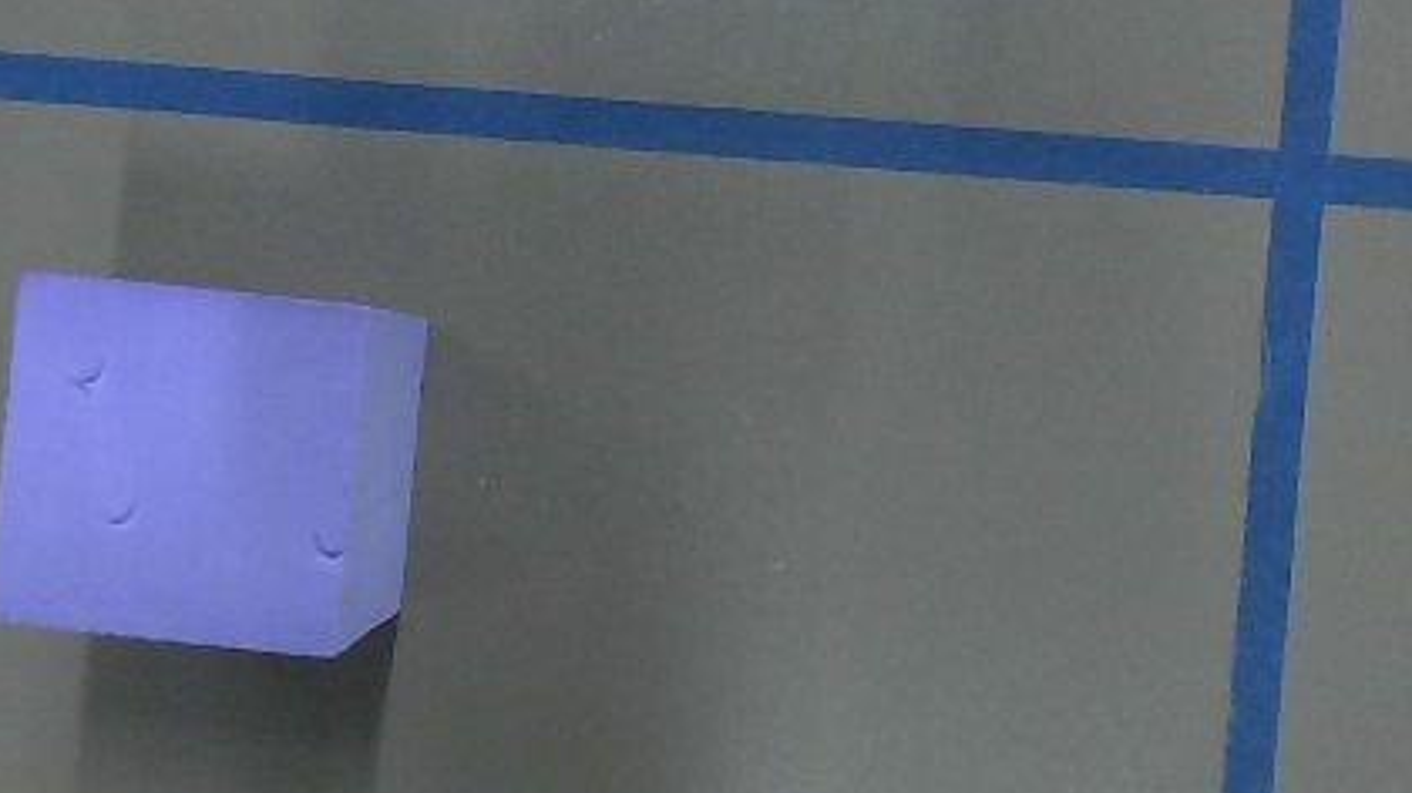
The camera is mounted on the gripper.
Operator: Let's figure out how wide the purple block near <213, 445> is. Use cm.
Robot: about 7.5 cm
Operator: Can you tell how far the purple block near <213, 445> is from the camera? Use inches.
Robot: about 10.3 in
